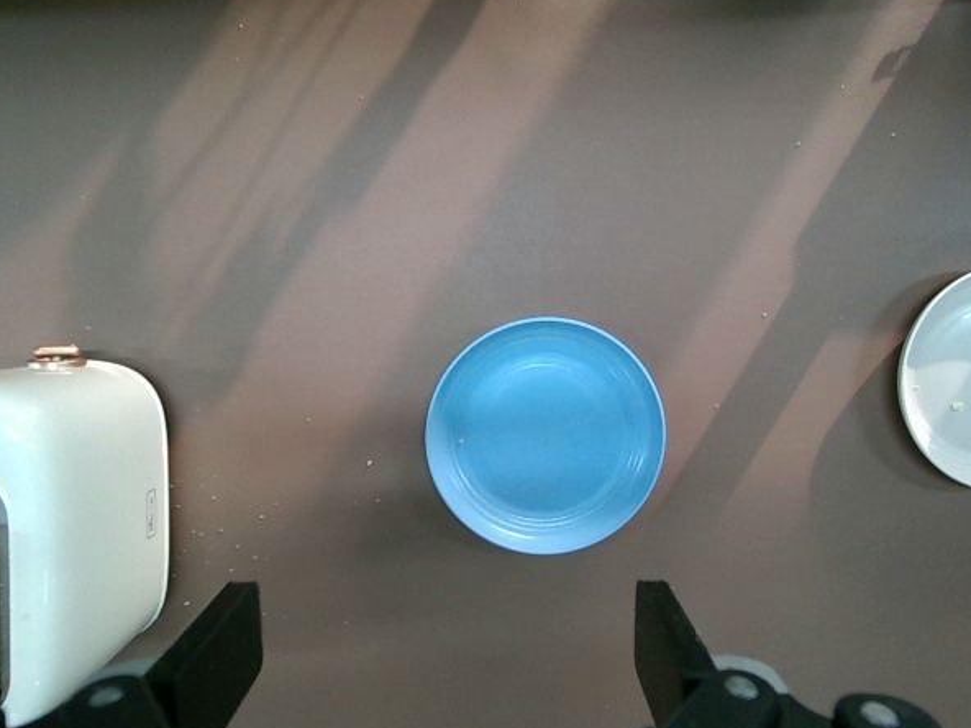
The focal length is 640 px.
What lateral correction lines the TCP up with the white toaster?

25.4cm left

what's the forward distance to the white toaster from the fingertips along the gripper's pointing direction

approximately 22.5cm

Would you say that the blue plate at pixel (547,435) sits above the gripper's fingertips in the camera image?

yes

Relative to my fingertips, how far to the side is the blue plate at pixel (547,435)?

5.8cm right

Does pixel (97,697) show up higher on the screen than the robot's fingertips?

no

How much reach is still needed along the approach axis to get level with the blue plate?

approximately 37.9cm

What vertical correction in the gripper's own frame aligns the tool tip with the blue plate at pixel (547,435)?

4.2cm down

